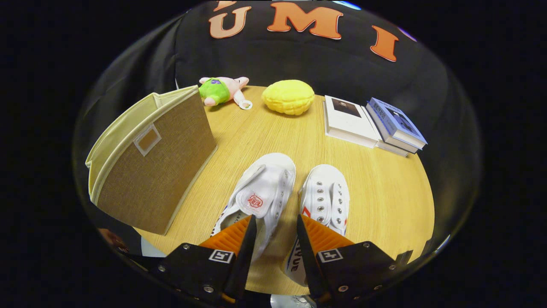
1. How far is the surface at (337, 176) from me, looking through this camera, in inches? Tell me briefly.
Measured from the camera, the surface at (337, 176) is 8.9 inches away.
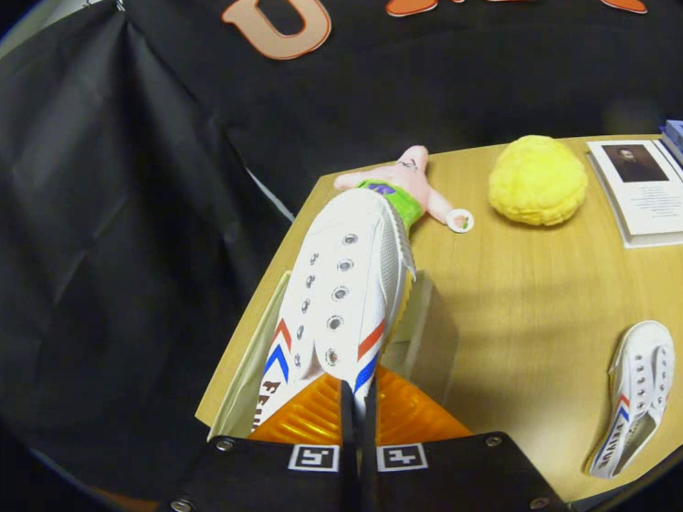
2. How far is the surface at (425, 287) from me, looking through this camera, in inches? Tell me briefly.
Measured from the camera, the surface at (425, 287) is 9.4 inches away.
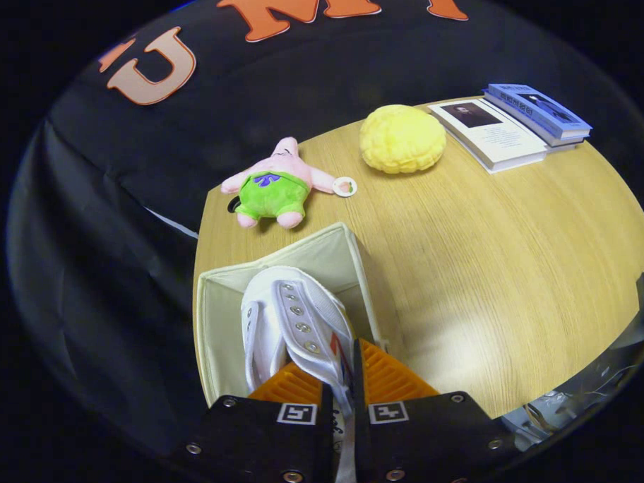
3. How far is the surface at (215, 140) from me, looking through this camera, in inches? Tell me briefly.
Measured from the camera, the surface at (215, 140) is 23.1 inches away.
